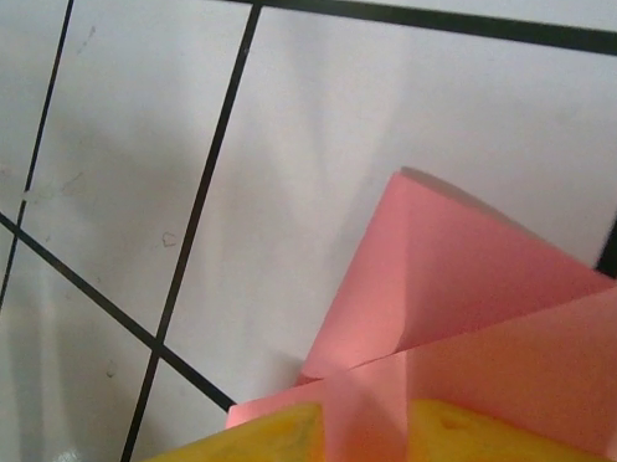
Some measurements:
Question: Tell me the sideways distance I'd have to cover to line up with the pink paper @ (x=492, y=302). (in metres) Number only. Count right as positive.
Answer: 0.022

